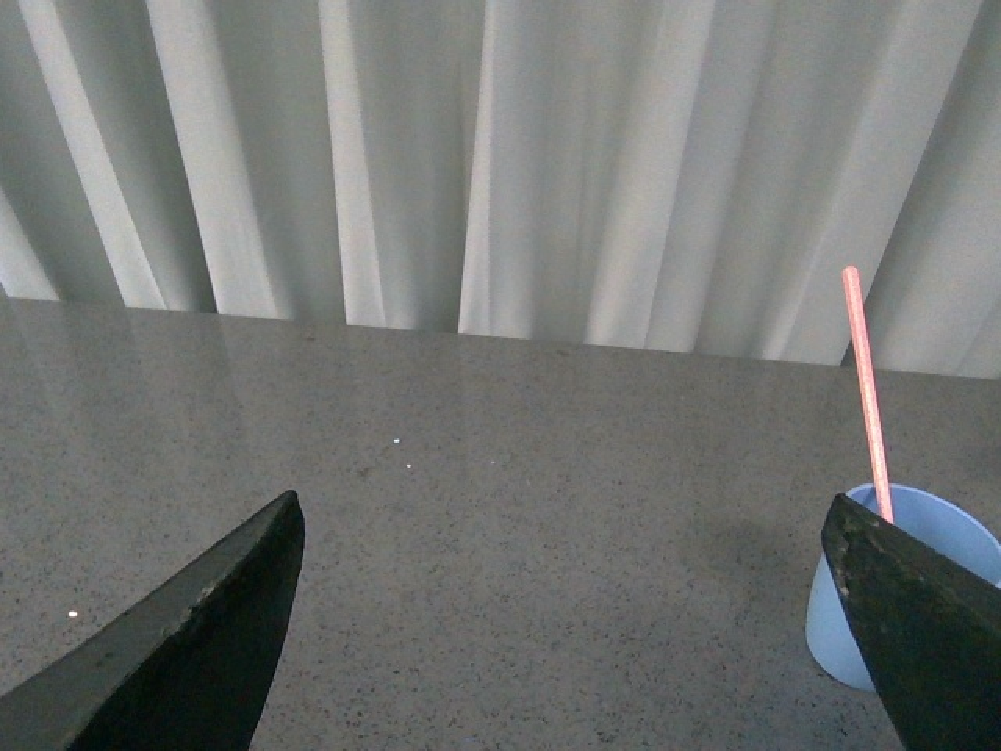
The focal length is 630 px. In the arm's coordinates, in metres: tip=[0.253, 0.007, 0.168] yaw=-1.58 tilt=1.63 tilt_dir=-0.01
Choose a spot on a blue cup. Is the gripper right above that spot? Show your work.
Blue cup: pixel (923, 515)
Going straight down, the gripper lands: below the picture
Error right in the picture ~ 0.231 m
Error up in the picture ~ 0.193 m
Picture right, in the arm's axes = (cos(yaw), sin(yaw)) = (cos(-1.58), sin(-1.58)) = (-0.009, -1.000)
Picture up, in the arm's axes = (-sin(yaw), cos(yaw)) = (1.000, -0.009)
Move = error right * picture right + error up * picture up = 0.231 * (-0.009, -1.000) + 0.193 * (1.000, -0.009) = (0.191, -0.233) m
Target = tip + move = (0.253, 0.007) + (0.191, -0.233) = (0.444, -0.226) m
Length of the move = sqrt(0.191**2 + (-0.233)**2) = 0.301 m
Lined up (within 0.02 m)? 0.301 >= 0.02, so no
